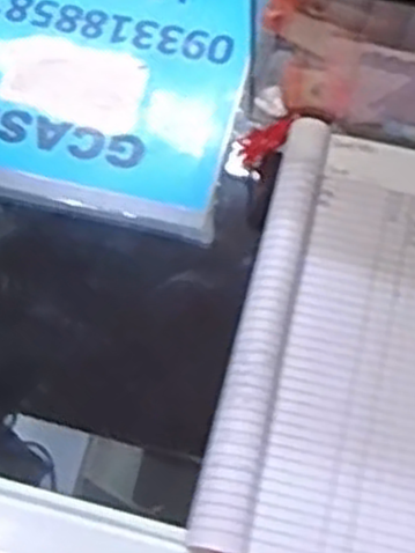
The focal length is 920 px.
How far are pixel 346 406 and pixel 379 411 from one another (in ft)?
0.058

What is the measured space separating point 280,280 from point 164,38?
192mm

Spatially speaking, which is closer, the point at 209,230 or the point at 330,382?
the point at 330,382

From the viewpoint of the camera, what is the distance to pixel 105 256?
537mm

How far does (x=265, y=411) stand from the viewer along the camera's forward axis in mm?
473

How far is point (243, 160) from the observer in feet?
1.809

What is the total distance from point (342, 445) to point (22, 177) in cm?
24.8

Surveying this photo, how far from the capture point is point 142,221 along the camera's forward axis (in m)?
0.543

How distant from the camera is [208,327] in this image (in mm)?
516

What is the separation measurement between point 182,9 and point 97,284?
0.649 ft

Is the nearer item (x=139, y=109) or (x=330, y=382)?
(x=330, y=382)

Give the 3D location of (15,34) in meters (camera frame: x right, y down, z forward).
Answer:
(-0.125, -0.157, 0.601)

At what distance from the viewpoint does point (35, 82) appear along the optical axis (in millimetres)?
583

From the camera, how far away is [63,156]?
560 mm

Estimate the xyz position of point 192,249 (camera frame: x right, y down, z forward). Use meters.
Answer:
(-0.009, -0.016, 0.536)

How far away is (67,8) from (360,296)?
27.5 cm

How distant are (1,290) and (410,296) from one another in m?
0.231

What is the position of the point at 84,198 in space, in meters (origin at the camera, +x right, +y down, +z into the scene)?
(-0.073, -0.047, 0.551)

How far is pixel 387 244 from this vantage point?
518mm

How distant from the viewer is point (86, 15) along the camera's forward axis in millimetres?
602
